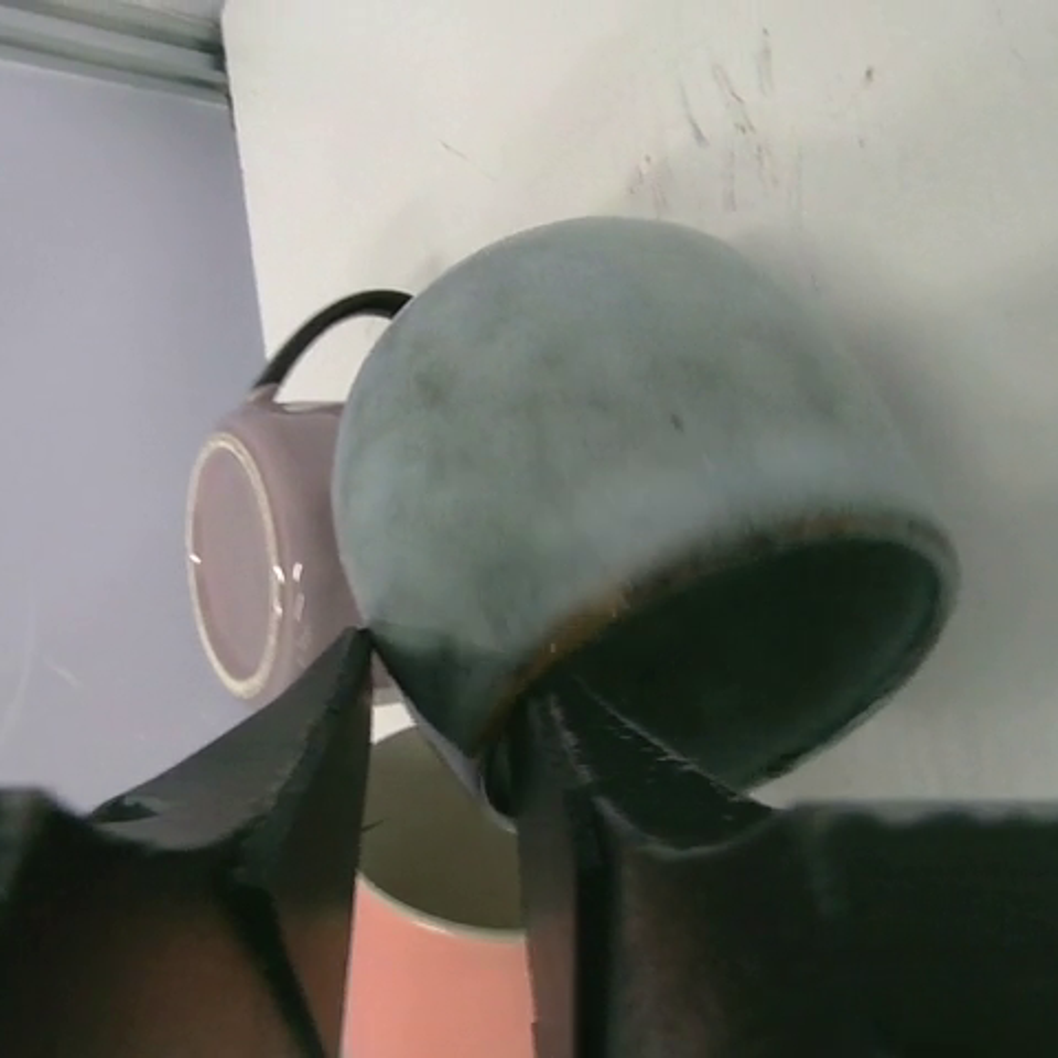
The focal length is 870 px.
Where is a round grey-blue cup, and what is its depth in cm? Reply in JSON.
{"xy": [624, 479], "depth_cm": 11.5}
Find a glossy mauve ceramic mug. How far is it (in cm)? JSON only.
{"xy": [272, 596], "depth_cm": 20.3}
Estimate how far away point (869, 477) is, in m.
0.122
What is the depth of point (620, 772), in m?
0.083
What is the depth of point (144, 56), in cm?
48.6
